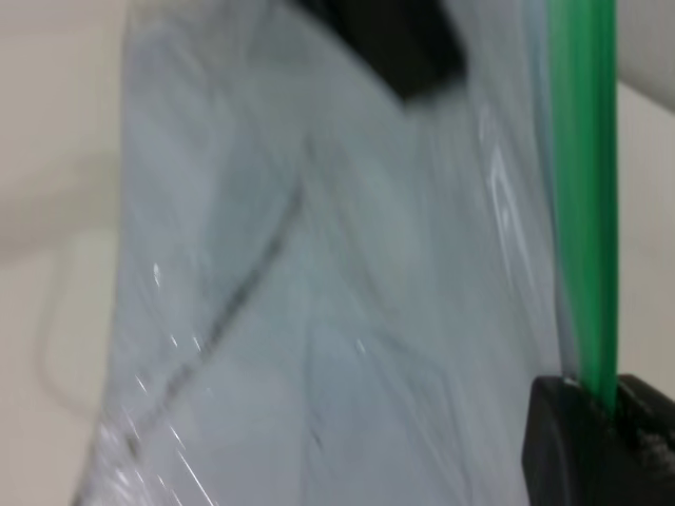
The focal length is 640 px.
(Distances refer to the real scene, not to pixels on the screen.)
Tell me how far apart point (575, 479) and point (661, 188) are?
0.891ft

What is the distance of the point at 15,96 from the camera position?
0.420 metres

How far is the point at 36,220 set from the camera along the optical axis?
1.217ft

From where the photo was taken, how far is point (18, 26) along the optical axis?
449mm

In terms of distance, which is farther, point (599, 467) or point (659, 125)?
point (659, 125)

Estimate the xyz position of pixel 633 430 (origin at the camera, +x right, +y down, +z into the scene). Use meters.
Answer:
(0.054, 0.031, 0.116)

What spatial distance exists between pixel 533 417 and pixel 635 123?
280 mm

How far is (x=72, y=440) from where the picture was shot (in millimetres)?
300

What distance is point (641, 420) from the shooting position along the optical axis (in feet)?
0.371

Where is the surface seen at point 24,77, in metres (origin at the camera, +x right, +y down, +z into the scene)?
(-0.202, -0.119, 0.426)

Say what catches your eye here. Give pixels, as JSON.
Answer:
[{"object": "bag", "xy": [348, 295]}, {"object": "green zipper", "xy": [585, 190]}]

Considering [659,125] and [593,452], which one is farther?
[659,125]

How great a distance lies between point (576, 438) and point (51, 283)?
309 millimetres

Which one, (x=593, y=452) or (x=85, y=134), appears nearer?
(x=593, y=452)

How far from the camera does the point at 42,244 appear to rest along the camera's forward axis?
0.361 meters

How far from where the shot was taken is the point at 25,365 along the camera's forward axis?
32.1cm

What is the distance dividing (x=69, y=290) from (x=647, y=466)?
301 millimetres

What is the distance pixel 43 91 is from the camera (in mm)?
419
